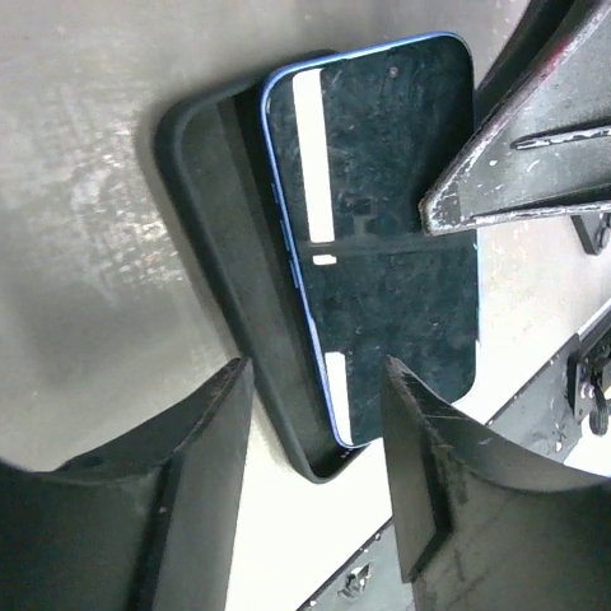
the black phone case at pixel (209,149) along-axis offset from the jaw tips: 4.8 centimeters
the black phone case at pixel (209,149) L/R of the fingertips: left
